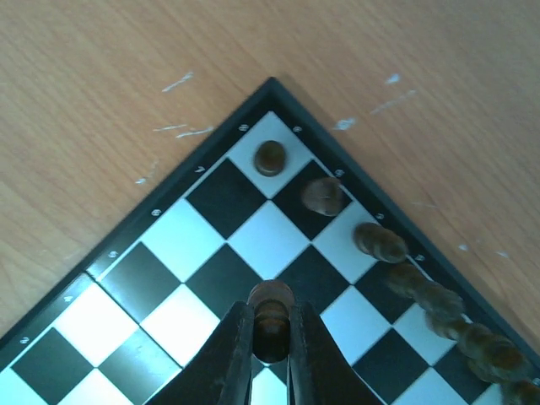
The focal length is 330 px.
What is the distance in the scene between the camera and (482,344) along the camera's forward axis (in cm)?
13.5

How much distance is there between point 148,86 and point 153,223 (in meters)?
0.08

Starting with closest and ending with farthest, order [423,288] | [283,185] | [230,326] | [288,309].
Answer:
[230,326], [288,309], [423,288], [283,185]

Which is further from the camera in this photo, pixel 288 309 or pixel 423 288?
pixel 423 288

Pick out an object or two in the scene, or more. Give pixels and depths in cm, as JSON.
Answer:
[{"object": "dark brown pawn", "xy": [272, 297], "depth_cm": 10.3}]

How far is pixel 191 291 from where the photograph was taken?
173 millimetres

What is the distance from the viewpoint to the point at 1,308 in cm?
18.6

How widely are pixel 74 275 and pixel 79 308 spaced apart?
1.8 centimetres

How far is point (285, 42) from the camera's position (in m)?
0.19

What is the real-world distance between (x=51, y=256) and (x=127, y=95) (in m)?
0.10

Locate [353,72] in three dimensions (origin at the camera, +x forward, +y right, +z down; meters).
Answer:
(0.189, 0.047, -0.074)

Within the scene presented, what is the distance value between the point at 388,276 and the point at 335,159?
2.69 inches

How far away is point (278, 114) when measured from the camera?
0.17 m

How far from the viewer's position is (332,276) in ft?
0.57

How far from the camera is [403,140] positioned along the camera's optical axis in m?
0.19

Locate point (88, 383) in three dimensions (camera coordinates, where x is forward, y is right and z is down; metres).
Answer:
(0.173, -0.097, 0.096)

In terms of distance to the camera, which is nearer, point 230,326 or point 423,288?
point 230,326

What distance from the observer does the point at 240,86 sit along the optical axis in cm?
18.7
